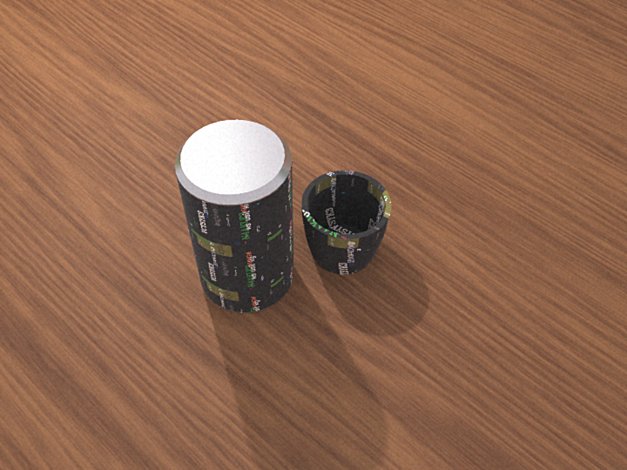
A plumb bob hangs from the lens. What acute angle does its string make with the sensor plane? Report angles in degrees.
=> 53
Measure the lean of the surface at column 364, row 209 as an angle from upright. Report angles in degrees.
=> 8
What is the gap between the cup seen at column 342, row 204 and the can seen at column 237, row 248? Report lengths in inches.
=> 0.4
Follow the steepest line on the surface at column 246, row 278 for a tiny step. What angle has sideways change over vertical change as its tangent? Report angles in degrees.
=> 0
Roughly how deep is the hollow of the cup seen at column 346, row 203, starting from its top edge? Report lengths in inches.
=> 1.9
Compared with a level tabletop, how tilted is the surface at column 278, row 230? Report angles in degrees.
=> 90
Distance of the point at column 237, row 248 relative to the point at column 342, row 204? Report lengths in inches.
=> 4.7
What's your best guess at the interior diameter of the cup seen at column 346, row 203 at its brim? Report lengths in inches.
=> 2.1
